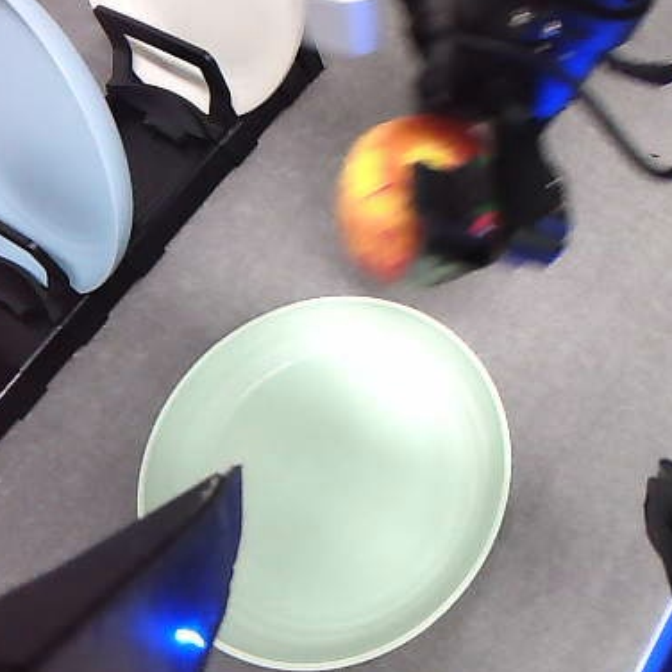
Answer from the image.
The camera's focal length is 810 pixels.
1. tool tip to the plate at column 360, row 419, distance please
0.332 metres.
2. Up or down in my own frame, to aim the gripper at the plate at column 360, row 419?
Down.
